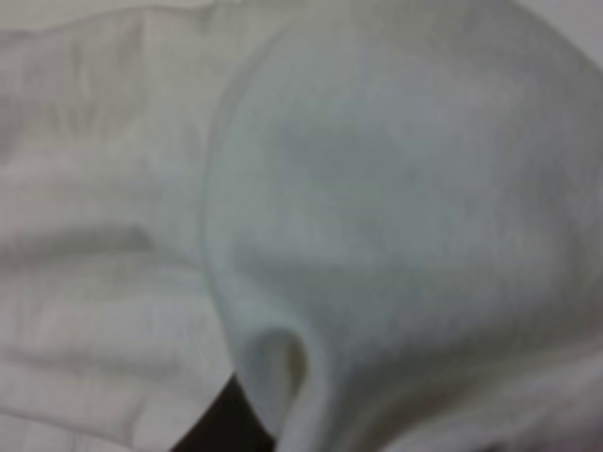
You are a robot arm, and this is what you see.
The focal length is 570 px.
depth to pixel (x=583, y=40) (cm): 18.9
